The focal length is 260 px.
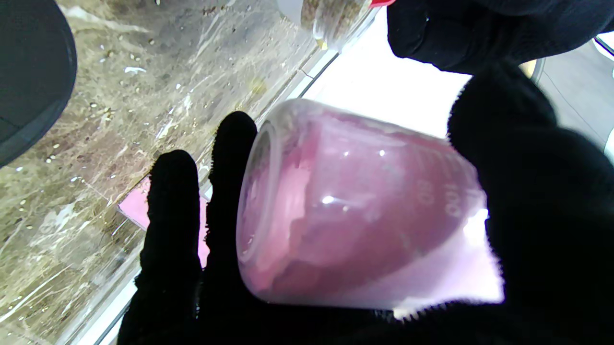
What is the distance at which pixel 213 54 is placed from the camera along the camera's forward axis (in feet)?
0.69

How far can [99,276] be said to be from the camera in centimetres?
31.1

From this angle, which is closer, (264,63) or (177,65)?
(177,65)

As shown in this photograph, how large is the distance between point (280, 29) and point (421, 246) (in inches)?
11.40

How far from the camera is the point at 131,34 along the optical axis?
0.428ft

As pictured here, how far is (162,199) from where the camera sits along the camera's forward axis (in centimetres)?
11.5

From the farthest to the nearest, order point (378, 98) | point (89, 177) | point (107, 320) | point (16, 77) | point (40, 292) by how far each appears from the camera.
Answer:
point (378, 98) > point (107, 320) > point (40, 292) > point (89, 177) > point (16, 77)

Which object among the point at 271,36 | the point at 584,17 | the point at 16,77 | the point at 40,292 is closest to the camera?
the point at 16,77

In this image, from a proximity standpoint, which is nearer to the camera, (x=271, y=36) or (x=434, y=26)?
(x=434, y=26)

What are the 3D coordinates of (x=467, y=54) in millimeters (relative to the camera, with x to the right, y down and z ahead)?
(106, -73, 162)

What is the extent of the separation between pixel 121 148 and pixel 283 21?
0.21 metres

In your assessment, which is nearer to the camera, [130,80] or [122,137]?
[130,80]

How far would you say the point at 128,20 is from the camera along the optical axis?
0.406 ft

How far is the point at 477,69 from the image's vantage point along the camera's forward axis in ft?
0.55

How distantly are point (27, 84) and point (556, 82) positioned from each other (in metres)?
1.08

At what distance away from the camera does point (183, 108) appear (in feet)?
0.73

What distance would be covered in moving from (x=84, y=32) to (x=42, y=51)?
29mm

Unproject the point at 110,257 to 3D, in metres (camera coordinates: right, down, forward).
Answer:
(-0.218, 0.100, 0.302)

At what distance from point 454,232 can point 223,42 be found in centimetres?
21.0

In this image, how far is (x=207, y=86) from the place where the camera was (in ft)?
0.77

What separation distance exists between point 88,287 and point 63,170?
22.9 cm

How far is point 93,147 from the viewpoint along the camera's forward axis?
0.16 m

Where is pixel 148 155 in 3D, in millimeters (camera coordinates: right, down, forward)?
(-127, -14, 223)
